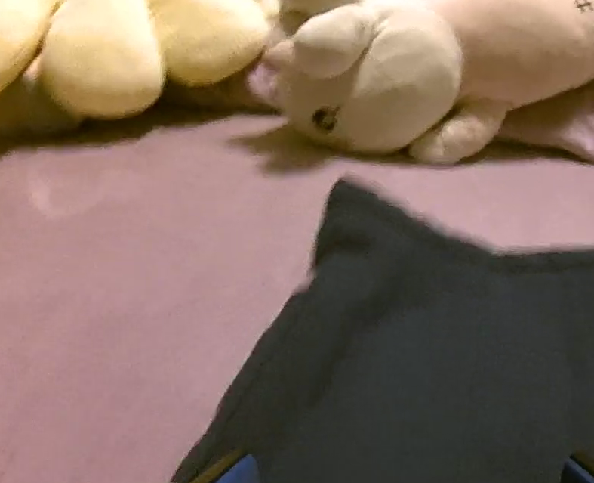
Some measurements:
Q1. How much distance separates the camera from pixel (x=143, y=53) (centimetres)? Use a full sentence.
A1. From the lens, pixel (x=143, y=53) is about 58.7 centimetres away.

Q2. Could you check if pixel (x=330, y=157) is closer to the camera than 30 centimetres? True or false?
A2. false

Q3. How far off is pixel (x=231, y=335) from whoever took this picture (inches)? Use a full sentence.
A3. Pixel (x=231, y=335) sits 11.8 inches from the camera.

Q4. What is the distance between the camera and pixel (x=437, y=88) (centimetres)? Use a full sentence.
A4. Measured from the camera, pixel (x=437, y=88) is 51.6 centimetres away.

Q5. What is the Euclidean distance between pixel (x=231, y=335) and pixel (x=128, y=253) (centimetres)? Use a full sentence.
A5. Measured point to point, pixel (x=231, y=335) and pixel (x=128, y=253) are 12.4 centimetres apart.

